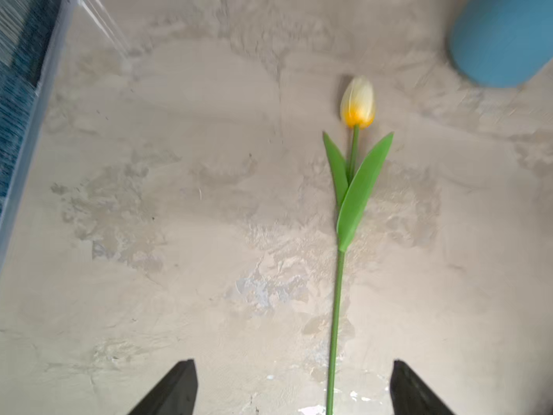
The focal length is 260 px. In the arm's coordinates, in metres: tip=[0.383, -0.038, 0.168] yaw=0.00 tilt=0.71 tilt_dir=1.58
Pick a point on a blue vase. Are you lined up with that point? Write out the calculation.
Blue vase: at (508, 36)
Spot straight below the gripper: (288, 328)
Error right in the picture ~ 0.198 m
Error up in the picture ~ 0.235 m
Picture right, in the arm's axes = (cos(yaw), sin(yaw)) = (cos(0.00), sin(0.00)) = (1.000, 0.000)
Picture up, in the arm's axes = (-sin(yaw), cos(yaw)) = (0.000, 1.000)
Move = error right * picture right + error up * picture up = 0.198 * (1.000, 0.000) + 0.235 * (0.000, 1.000) = (0.198, 0.235) m
Target = tip + move = (0.383, -0.038) + (0.198, 0.235) = (0.581, 0.197) m
Length of the move = sqrt(0.198**2 + 0.235**2) = 0.307 m
Lined up (within 0.02 m)? 0.307 >= 0.02, so no
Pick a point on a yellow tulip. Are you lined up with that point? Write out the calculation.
Yellow tulip: at (357, 103)
Spot straight below the gripper: (288, 328)
Error right in the picture ~ 0.070 m
Error up in the picture ~ 0.200 m
Picture right, in the arm's axes = (cos(yaw), sin(yaw)) = (cos(0.00), sin(0.00)) = (1.000, 0.000)
Picture up, in the arm's axes = (-sin(yaw), cos(yaw)) = (0.000, 1.000)
Move = error right * picture right + error up * picture up = 0.070 * (1.000, 0.000) + 0.200 * (0.000, 1.000) = (0.070, 0.200) m
Target = tip + move = (0.383, -0.038) + (0.070, 0.200) = (0.453, 0.162) m
Length of the move = sqrt(0.070**2 + 0.200**2) = 0.212 m
Lined up (within 0.02 m)? 0.212 >= 0.02, so no
